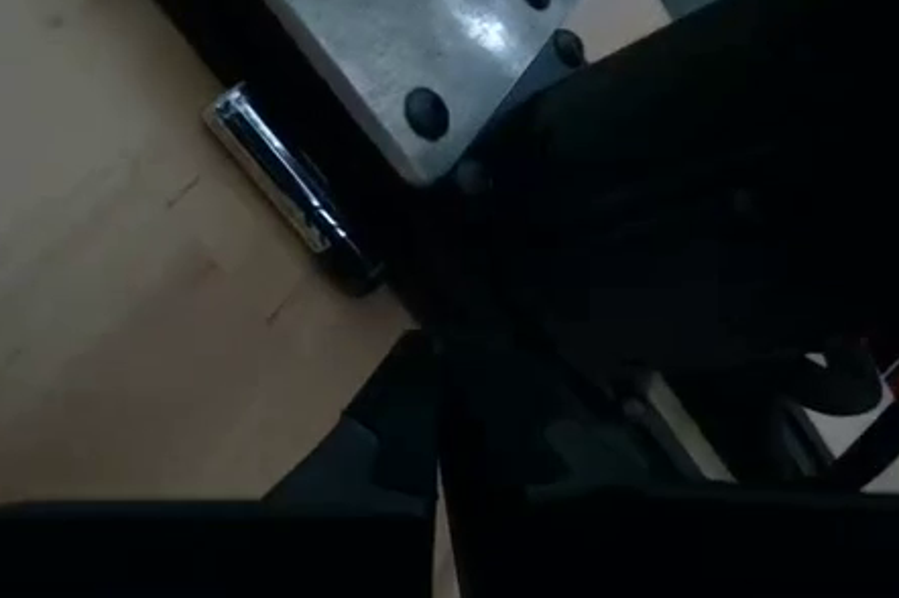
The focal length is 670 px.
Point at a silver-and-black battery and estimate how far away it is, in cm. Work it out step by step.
Pixel: (289, 184)
Endpoints: (220, 99), (373, 289)
Size in the image = √((373 - 220)² + (289 - 99)²) = 244 px
Real size ≈ 4.1 cm
Distance = focal length · real size / size in the image = 670 · 4.1 / 244 = 11.3 cm
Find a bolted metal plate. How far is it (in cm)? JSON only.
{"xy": [422, 21], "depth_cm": 11.6}
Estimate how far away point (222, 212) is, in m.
0.11
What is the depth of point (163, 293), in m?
0.10
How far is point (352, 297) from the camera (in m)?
0.12
